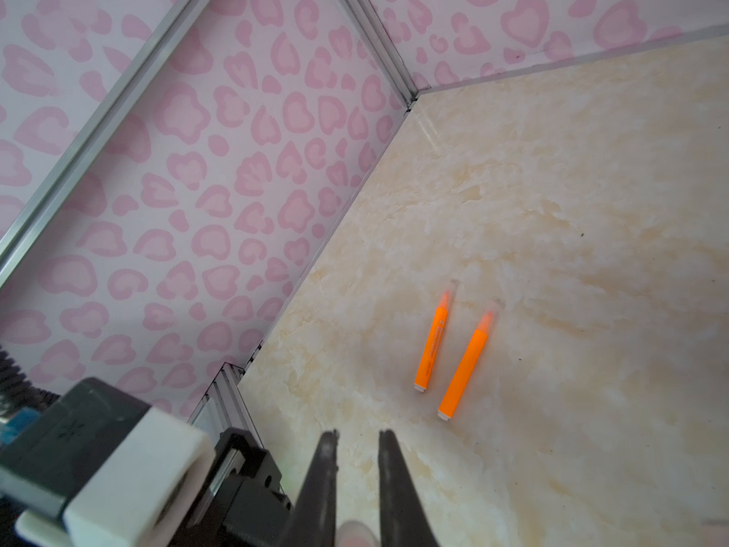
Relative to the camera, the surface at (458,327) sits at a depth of 37.8 centimeters.
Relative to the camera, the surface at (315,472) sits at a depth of 7.4 centimeters.
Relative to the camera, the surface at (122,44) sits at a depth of 44.8 centimeters.
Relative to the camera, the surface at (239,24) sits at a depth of 52.7 centimeters.
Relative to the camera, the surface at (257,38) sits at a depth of 54.9 centimeters.
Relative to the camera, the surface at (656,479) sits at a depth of 22.8 centimeters.
